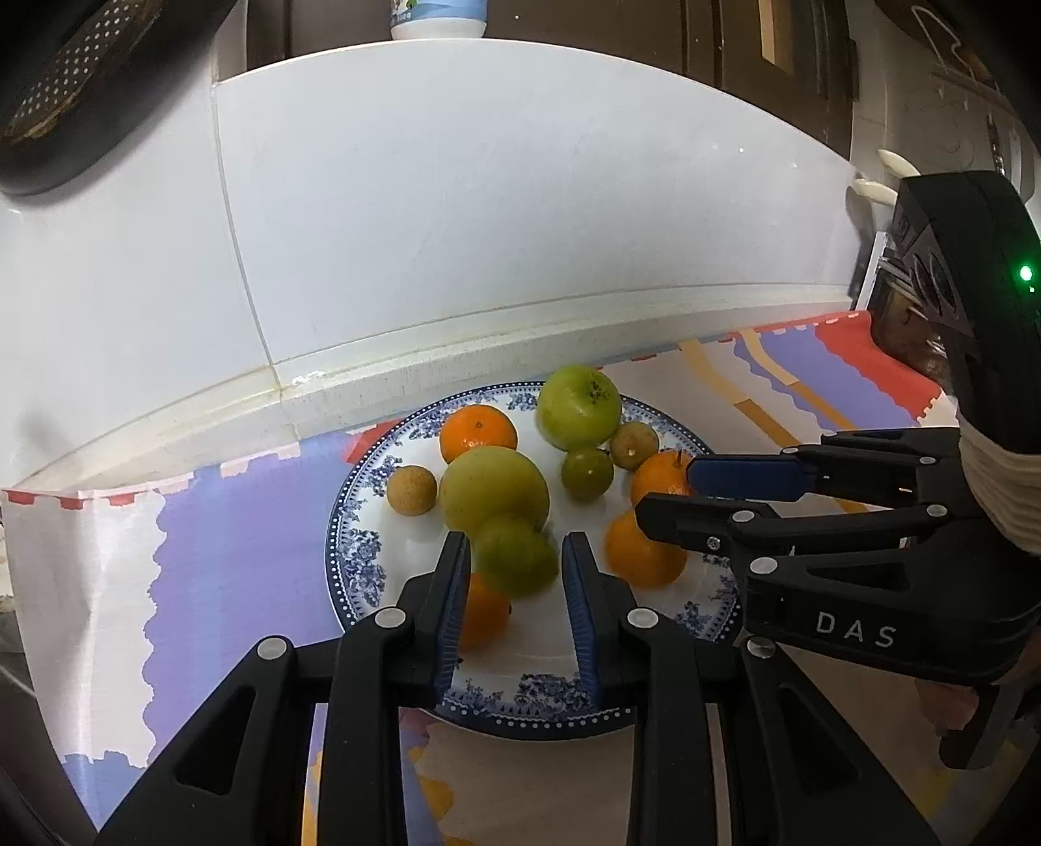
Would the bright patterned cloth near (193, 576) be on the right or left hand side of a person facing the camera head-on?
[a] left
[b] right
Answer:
[b]
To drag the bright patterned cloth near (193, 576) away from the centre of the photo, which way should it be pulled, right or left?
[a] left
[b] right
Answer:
[a]
